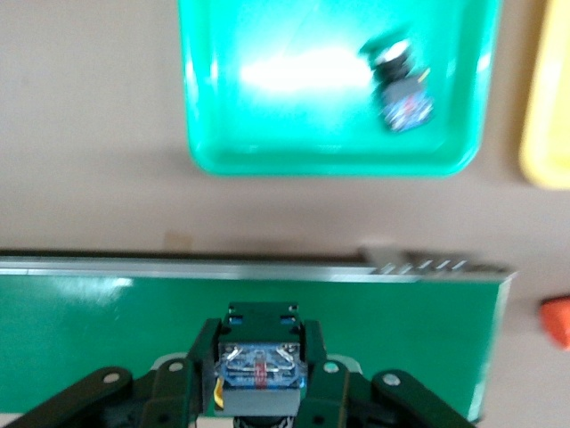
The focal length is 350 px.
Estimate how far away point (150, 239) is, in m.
0.354
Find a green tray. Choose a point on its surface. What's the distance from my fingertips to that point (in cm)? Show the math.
Where the fingertips would meet: at (264, 341), depth ~ 16.4 cm
Green tray: at (280, 86), depth ~ 30.8 cm
Ahead = object depth - fingertip depth = 30.8 - 16.4 = 14.4 cm
Right of the fingertips ~ 0.4 cm
Down from the fingertips ~ -17.5 cm
Straight-line distance = sqrt(ahead**2 + right**2 + down**2) = sqrt(14.4**2 + 0.4**2 + (-17.5)**2) = 22.7 cm
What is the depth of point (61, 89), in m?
0.313
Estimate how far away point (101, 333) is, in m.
0.303
